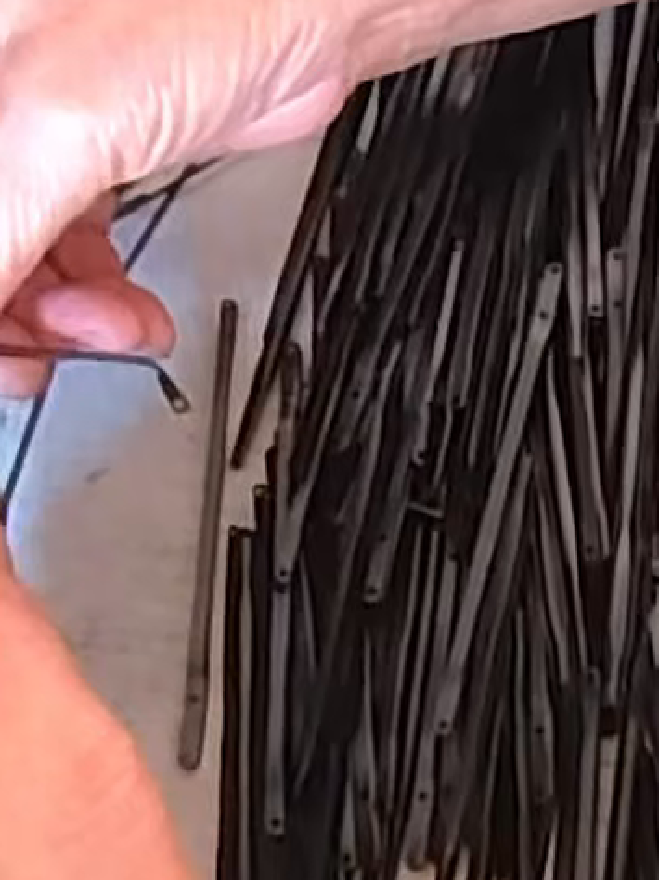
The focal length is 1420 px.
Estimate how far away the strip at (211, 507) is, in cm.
29.1
